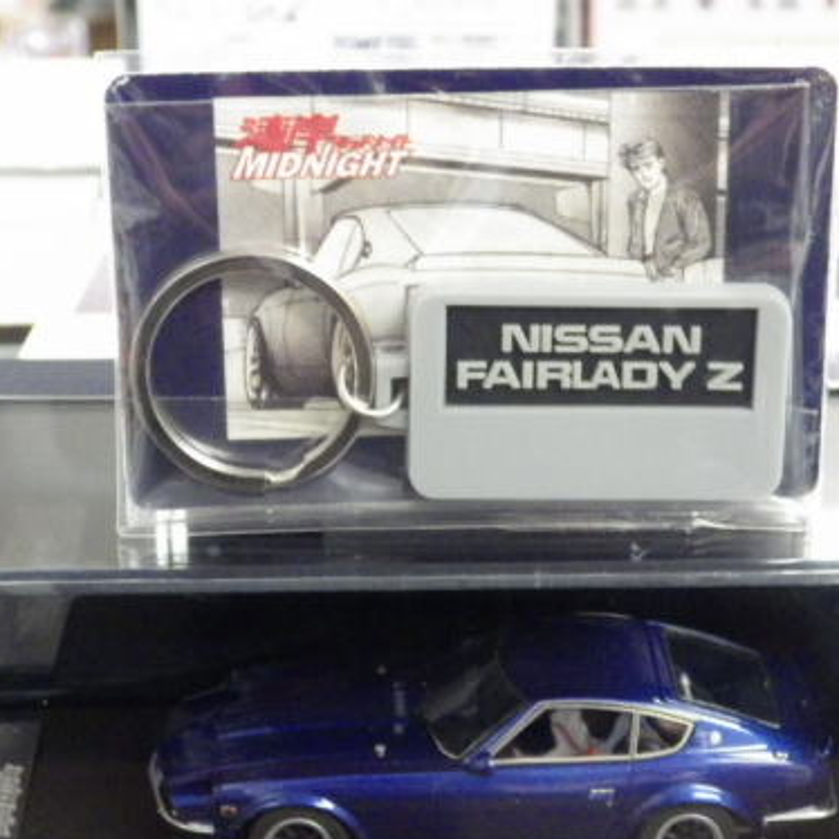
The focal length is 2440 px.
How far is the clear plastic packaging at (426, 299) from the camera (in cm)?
30.1
